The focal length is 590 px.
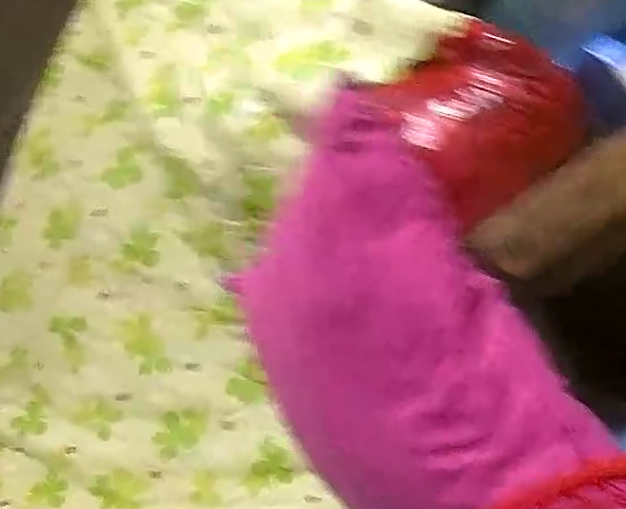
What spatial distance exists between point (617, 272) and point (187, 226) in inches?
36.91

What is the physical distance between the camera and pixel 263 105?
30.46 inches

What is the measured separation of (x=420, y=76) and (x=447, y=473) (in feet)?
1.03

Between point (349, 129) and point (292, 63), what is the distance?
1.518ft

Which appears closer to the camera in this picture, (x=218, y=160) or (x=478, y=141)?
(x=478, y=141)

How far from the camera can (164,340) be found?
1.18m

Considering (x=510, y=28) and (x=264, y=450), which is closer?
(x=510, y=28)

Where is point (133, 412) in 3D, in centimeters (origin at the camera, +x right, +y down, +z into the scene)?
(-38.8, 30.4, 117.1)

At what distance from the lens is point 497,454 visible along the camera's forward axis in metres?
0.31

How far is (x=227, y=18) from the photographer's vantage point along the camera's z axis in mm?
1007

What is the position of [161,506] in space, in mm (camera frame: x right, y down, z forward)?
(-330, 483, 1093)

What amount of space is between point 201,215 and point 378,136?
67.3 centimetres

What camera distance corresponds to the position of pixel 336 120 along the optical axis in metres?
0.32

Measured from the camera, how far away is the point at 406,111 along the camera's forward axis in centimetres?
43.8

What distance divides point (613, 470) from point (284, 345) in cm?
28.6

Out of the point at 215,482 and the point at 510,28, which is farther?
the point at 215,482

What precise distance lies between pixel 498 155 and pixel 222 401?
0.87m

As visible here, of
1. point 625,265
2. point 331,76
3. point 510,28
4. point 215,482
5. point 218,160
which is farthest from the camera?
point 215,482

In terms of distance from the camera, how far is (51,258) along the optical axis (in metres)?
1.26

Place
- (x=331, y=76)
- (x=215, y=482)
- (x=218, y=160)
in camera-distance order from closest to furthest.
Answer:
1. (x=331, y=76)
2. (x=218, y=160)
3. (x=215, y=482)

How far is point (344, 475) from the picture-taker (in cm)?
44.9

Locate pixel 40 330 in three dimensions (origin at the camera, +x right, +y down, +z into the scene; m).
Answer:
(-0.631, 0.124, 1.244)

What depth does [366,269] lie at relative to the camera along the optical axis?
1.091 feet
